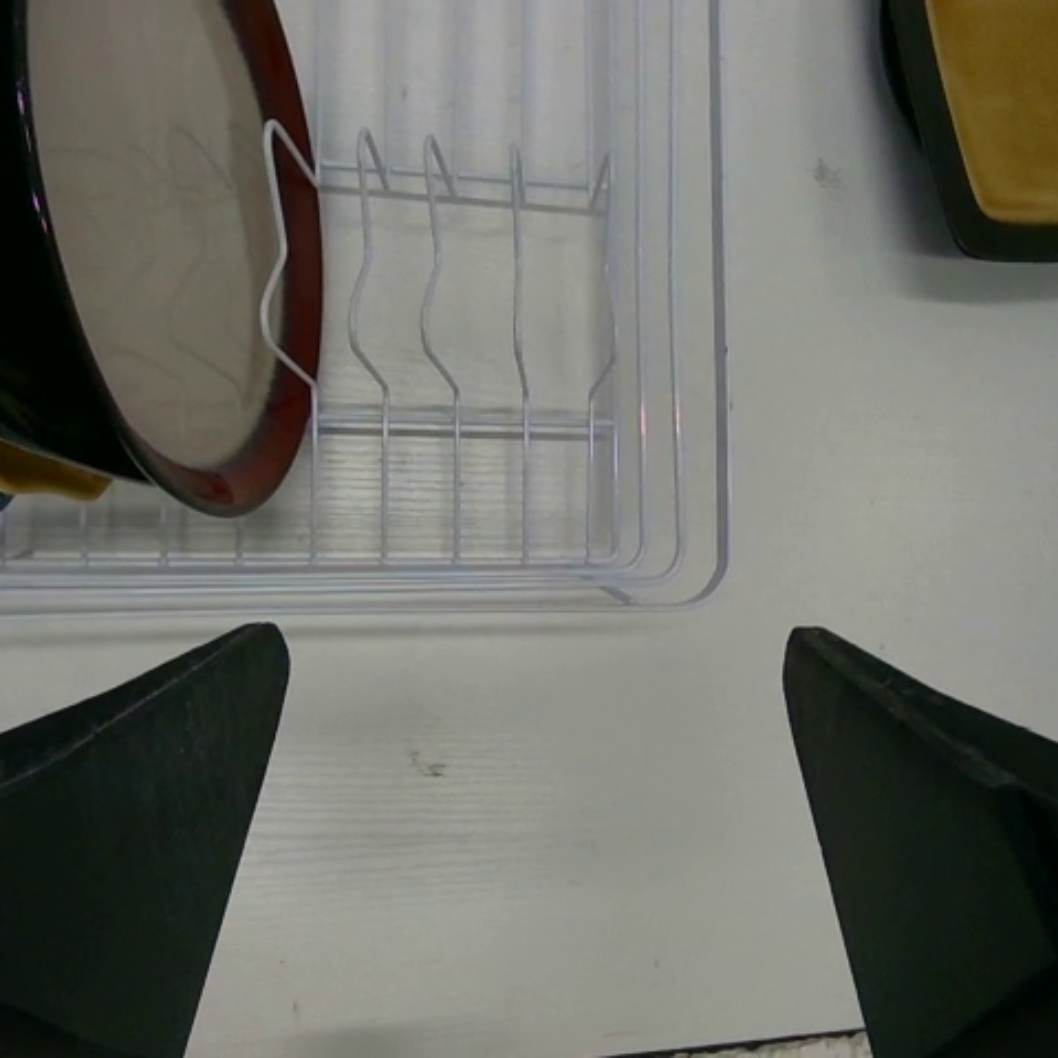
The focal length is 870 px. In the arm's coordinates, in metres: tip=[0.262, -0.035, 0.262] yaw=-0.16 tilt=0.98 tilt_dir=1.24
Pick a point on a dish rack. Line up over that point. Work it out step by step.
Dish rack: pixel (514, 450)
Spot straight below the gripper: (417, 618)
Error right in the image ~ 0.043 m
Error up in the image ~ 0.078 m
Image right, in the arm's axes = (cos(yaw), sin(yaw)) = (cos(-0.16), sin(-0.16)) = (0.987, -0.159)
Image up, in the arm's axes = (-sin(yaw), cos(yaw)) = (0.159, 0.987)
Move = error right * image right + error up * image up = 0.043 * (0.987, -0.159) + 0.078 * (0.159, 0.987) = (0.055, 0.070) m
Target = tip + move = (0.262, -0.035) + (0.055, 0.070) = (0.317, 0.035) m
Length of the move = sqrt(0.055**2 + 0.070**2) = 0.089 m
Lined up to begin with (within 0.02 m)? 0.089 >= 0.02, so no
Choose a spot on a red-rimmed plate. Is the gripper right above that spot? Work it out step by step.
Red-rimmed plate: pixel (150, 98)
Spot straight below the gripper: (417, 618)
Error right in the image ~ -0.095 m
Error up in the image ~ 0.159 m
Image right, in the arm's axes = (cos(yaw), sin(yaw)) = (cos(-0.16), sin(-0.16)) = (0.987, -0.159)
Image up, in the arm's axes = (-sin(yaw), cos(yaw)) = (0.159, 0.987)
Move = error right * image right + error up * image up = -0.095 * (0.987, -0.159) + 0.159 * (0.159, 0.987) = (-0.068, 0.172) m
Target = tip + move = (0.262, -0.035) + (-0.068, 0.172) = (0.194, 0.137) m
Length of the move = sqrt((-0.068)**2 + 0.172**2) = 0.185 m
Lined up (within 0.02 m)? 0.185 >= 0.02, so no
